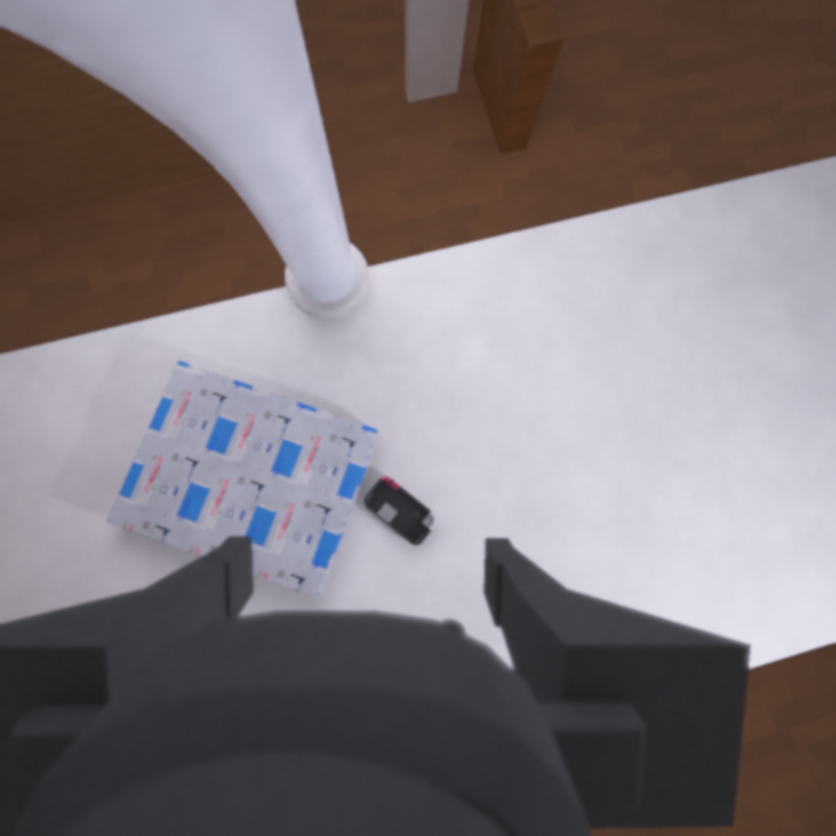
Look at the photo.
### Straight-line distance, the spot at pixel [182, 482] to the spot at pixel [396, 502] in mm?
210 mm.

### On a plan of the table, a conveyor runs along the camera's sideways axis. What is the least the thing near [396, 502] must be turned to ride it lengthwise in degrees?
38 degrees.

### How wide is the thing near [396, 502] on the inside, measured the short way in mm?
32 mm.

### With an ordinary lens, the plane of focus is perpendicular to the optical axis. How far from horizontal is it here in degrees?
9 degrees.

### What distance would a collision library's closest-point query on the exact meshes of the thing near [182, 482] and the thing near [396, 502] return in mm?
8 mm.

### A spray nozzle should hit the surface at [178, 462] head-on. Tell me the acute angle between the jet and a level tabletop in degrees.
90 degrees.

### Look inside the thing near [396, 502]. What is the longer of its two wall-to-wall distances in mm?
67 mm.

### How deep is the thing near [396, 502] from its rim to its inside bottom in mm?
11 mm.

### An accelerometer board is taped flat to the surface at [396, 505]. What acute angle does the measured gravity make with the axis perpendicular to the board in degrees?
0 degrees.

